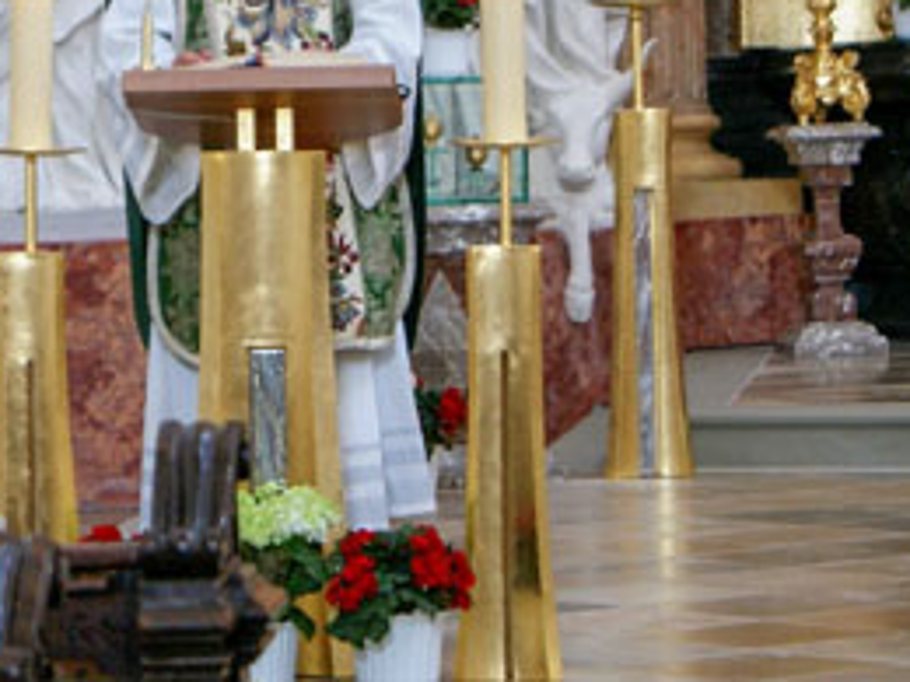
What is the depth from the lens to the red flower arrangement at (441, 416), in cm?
854.7
